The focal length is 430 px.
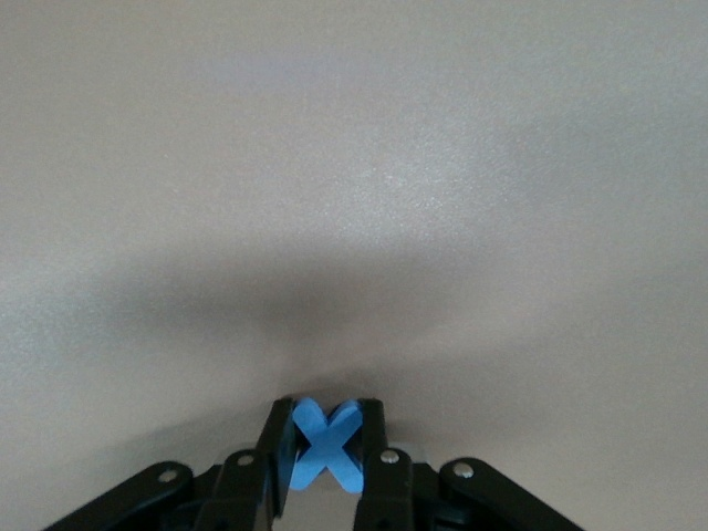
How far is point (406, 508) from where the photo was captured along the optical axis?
90 mm

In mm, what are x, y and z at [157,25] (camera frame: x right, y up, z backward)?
(-69, 83, -146)

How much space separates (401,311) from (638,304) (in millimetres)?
89

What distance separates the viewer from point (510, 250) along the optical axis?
15.5cm

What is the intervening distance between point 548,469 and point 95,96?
212 mm

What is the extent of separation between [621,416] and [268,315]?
13.7 centimetres

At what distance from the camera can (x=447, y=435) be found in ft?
0.519

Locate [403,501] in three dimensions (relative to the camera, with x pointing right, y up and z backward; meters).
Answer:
(0.010, -0.051, -0.093)

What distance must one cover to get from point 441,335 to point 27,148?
0.160 m

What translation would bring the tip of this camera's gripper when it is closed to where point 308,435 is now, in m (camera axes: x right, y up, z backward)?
(-0.006, 0.001, 0.015)

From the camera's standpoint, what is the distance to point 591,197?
0.508ft

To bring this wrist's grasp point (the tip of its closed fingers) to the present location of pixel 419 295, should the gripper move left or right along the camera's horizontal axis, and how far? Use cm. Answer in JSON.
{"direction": "right", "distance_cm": 3.4}

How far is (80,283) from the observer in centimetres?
15.0

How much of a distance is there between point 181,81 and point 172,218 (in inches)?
1.88

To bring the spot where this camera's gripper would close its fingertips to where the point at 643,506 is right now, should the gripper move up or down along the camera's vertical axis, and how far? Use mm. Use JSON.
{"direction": "down", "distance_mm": 32}

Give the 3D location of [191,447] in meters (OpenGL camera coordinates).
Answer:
(-0.060, -0.066, -0.155)

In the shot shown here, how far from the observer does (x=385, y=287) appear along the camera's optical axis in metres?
0.154

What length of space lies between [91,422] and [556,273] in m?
0.177

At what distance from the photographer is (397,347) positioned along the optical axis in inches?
6.14

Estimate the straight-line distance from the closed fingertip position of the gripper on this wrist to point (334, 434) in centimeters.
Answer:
1.6

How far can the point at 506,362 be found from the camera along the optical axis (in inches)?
6.20

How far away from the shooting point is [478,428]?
6.24 inches
